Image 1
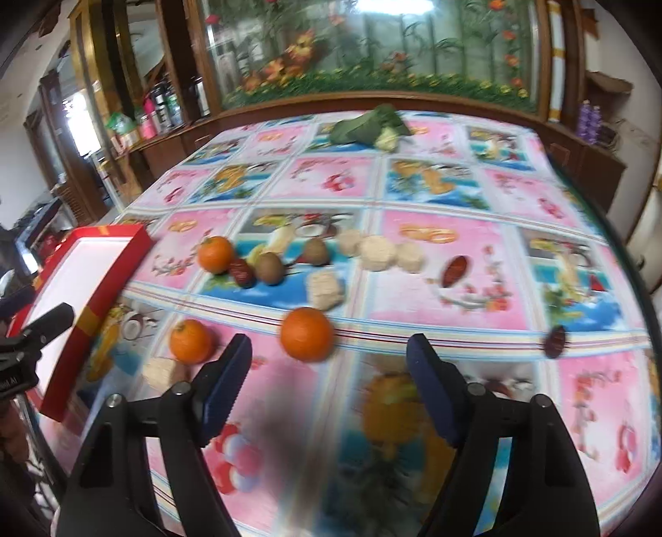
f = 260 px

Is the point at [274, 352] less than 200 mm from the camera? yes
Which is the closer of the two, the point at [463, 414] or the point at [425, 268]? the point at [463, 414]
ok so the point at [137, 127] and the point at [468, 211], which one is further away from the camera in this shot the point at [137, 127]
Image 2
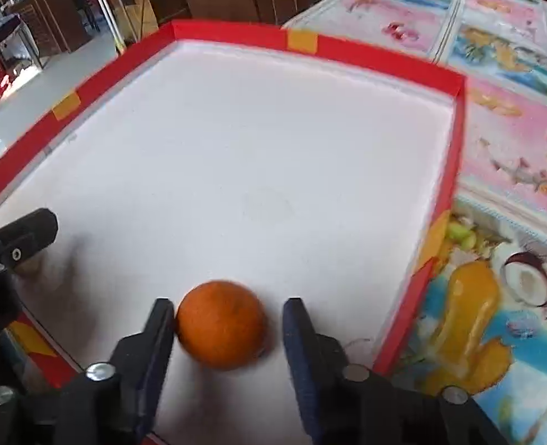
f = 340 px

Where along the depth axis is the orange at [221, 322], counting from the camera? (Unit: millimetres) about 105 mm
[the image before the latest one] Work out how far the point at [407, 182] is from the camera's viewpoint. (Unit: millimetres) about 290 mm
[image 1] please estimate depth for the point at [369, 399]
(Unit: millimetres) about 132 mm
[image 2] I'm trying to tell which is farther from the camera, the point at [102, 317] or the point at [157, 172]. the point at [157, 172]
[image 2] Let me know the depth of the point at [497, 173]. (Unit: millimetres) about 178 mm
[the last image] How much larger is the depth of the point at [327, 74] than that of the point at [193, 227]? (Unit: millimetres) about 72 mm
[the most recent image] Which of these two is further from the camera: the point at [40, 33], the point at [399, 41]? the point at [40, 33]
